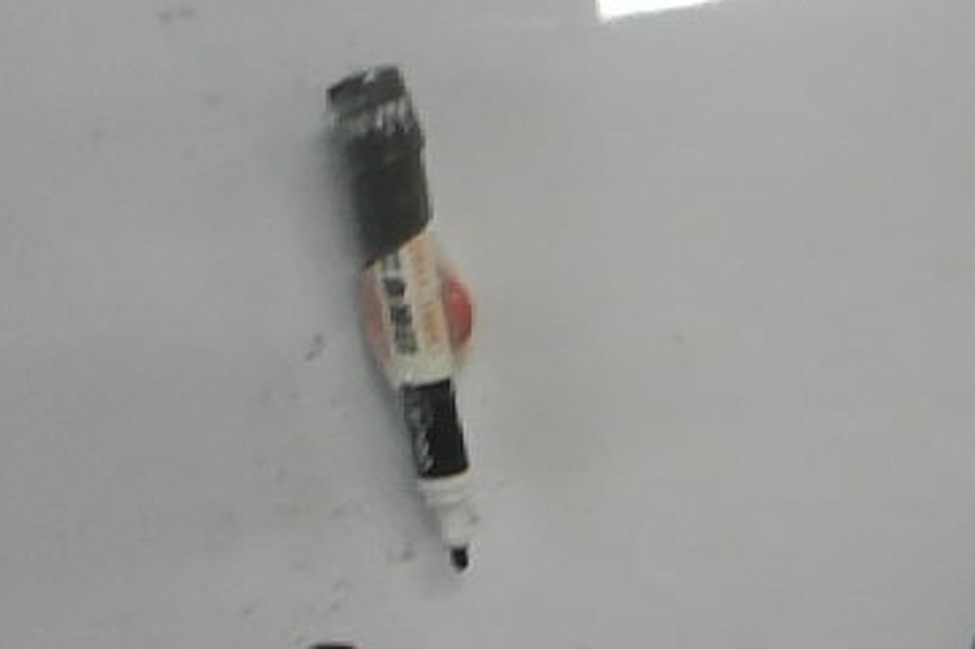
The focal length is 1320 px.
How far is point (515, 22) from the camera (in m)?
0.349
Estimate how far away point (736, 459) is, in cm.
39.3
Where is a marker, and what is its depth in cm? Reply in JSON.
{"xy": [373, 114], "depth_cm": 32.4}
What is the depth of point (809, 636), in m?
0.413
